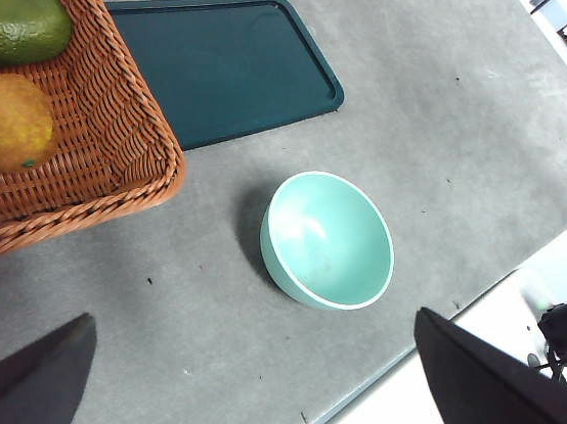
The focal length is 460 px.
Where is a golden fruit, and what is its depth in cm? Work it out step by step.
Location: (8, 123)
Edge pixels: (0, 74), (18, 170)
Size in the image = sqrt((18 - 0)^2 + (170 - 74)^2) = 98 px
Actual size ≈ 6.5 cm
Distance = focal length * actual size / size in the image = 460 * 6.5 / 98 = 30.5 cm
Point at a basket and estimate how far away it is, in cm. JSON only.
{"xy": [96, 186], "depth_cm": 35.7}
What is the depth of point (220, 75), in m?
0.469
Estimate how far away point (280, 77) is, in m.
0.508
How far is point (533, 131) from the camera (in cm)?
71.4
